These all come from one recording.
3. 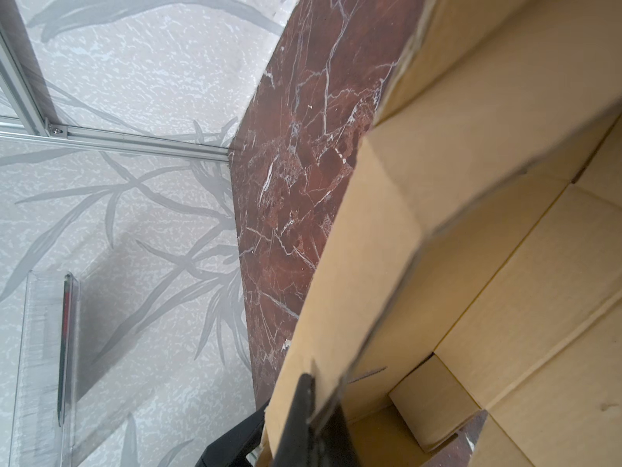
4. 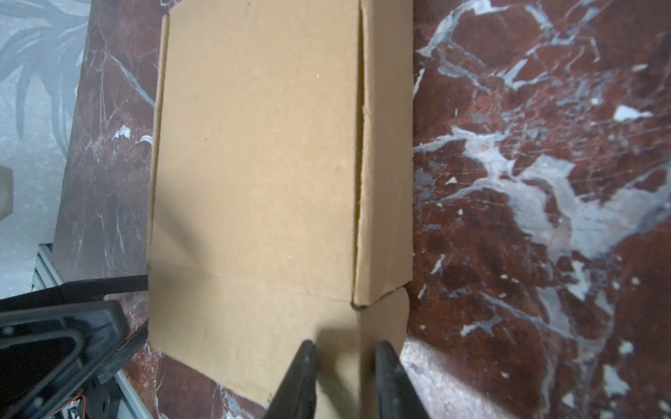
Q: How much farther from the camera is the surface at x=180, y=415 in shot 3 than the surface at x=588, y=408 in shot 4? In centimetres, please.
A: 50.6 cm
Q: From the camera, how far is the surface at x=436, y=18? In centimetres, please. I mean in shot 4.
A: 12.8 cm
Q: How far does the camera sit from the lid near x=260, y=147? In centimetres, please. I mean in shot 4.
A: 11.6 cm
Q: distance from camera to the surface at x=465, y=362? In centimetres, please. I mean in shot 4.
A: 11.6 cm
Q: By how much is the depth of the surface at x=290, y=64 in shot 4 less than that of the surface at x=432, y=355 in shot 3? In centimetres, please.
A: 10.9 cm
